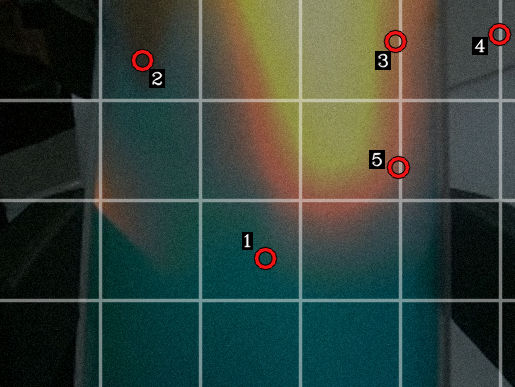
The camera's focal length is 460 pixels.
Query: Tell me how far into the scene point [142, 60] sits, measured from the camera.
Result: About 85 millimeters
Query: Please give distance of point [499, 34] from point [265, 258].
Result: About 337 millimeters
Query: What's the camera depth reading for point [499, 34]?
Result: About 343 millimeters
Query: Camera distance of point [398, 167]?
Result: About 86 millimeters
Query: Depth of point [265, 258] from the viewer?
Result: About 83 millimeters
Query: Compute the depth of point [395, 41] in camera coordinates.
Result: About 89 millimeters
